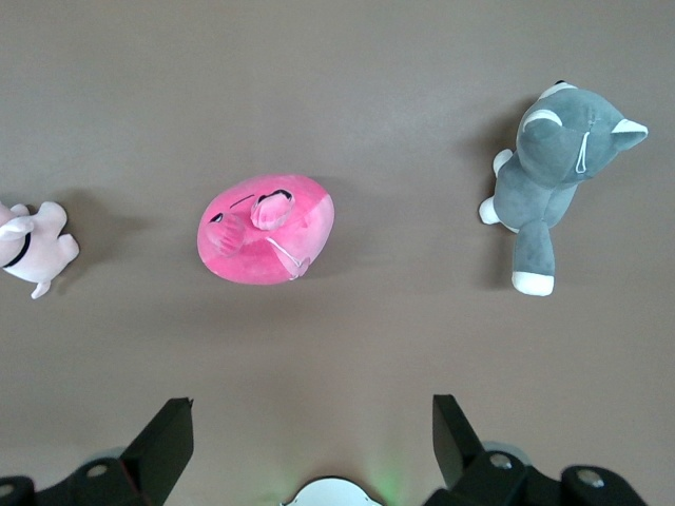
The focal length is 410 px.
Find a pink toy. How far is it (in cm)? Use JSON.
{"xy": [266, 227], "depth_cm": 44.9}
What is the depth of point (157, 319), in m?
0.669
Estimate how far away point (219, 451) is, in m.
0.717
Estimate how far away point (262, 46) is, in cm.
58.5
